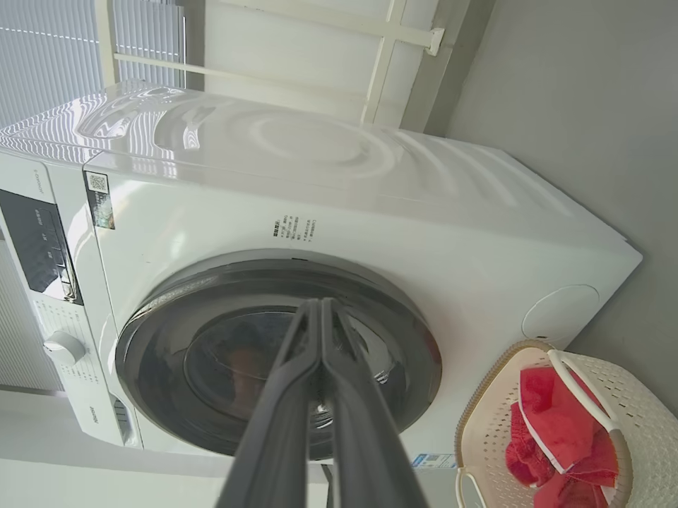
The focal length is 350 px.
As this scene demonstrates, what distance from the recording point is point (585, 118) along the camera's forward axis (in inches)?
25.49

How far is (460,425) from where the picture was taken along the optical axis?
23.11 inches

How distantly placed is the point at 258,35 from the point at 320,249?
1.04 meters

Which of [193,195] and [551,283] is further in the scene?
[551,283]

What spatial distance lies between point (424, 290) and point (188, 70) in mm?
1152

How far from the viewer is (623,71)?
58.3 cm

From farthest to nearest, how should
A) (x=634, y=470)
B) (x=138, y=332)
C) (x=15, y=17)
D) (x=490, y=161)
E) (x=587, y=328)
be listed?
(x=15, y=17), (x=490, y=161), (x=587, y=328), (x=138, y=332), (x=634, y=470)

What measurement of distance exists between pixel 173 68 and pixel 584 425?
1.37 metres

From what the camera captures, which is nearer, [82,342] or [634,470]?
[634,470]

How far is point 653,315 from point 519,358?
0.17 m

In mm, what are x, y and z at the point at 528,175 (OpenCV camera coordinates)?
(365, -151, 714)

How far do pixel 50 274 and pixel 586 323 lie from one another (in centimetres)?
74.8

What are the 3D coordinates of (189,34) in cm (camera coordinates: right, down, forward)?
(-48.6, -71.1, 112.1)

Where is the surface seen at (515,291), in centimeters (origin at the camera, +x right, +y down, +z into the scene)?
(23.3, 5.1, 47.8)

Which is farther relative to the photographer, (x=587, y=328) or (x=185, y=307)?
(x=587, y=328)

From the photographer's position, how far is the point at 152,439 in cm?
59.8

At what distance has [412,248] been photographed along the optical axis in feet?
1.40

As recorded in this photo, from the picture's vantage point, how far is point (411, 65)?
1.25 meters

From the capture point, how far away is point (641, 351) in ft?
1.55

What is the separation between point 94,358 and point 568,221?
723 mm

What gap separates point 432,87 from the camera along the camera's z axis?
1139 millimetres

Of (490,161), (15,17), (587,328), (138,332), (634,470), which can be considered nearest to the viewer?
(634,470)

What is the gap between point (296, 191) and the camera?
40.2cm
